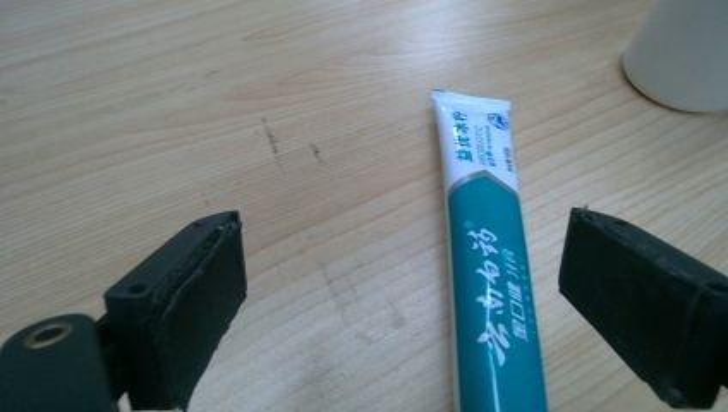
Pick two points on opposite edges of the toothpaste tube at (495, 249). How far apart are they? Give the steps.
Physical span ~ 3.2 cm
Edge pixels: (451, 253), (525, 247)
Span in pixels = sqrt((525 - 451)**2 + (253 - 247)**2) = 74 px
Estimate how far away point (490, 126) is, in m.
0.198
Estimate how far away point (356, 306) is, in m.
0.164
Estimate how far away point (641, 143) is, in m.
0.207
